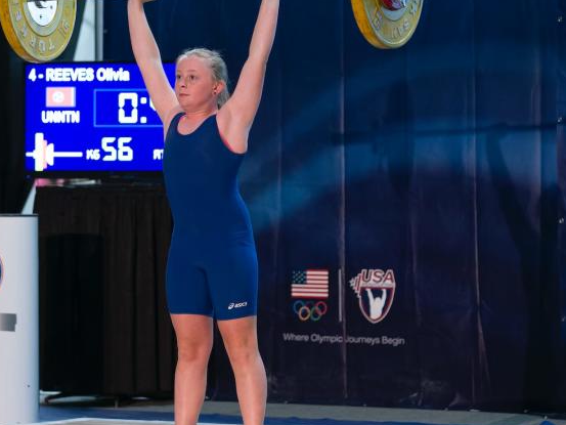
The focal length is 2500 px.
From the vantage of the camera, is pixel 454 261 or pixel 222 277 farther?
pixel 454 261

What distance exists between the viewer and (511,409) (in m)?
9.90

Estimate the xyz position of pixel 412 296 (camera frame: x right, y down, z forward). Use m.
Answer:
(0.53, 0.34, 10.22)

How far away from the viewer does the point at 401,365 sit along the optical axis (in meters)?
10.3

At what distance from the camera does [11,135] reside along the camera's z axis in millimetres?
11493

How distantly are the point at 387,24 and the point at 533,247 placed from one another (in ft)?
7.41

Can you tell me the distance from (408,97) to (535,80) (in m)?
0.62

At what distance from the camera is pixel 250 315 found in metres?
6.93

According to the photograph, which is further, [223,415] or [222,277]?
[223,415]

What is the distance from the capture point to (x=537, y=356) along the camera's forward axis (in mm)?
9821

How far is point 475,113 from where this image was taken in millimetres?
10032

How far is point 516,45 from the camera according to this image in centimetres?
993

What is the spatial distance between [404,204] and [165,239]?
1.09 metres

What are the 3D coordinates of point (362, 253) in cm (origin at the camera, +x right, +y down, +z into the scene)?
(33, 17, 1040)

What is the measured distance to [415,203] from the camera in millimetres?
10261

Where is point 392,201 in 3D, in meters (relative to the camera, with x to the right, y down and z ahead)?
(0.45, -0.05, 10.32)

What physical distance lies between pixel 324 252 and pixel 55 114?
1.27m

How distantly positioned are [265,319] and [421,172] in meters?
1.01

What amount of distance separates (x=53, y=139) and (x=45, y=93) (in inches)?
7.7

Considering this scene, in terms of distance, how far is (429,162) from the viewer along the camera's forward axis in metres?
10.2
